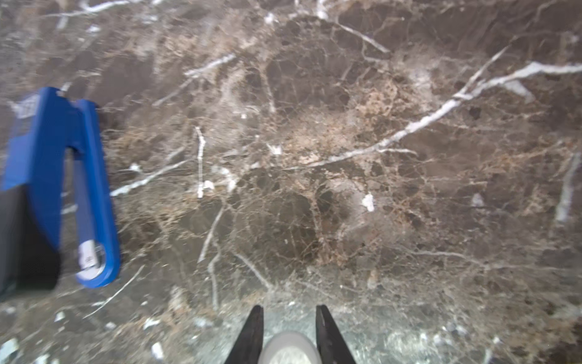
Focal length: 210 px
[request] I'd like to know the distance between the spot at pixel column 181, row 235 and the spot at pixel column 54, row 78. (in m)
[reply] roughly 0.202 m
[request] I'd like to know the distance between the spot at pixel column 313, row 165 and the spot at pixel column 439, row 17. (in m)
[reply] roughly 0.137 m
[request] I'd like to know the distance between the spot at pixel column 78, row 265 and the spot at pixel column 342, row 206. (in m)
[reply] roughly 0.216 m
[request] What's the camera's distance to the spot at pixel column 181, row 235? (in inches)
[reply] roughly 6.4 in
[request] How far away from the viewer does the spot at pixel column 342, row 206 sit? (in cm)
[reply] roughly 14.6 cm
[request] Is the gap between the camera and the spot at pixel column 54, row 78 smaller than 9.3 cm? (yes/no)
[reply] no
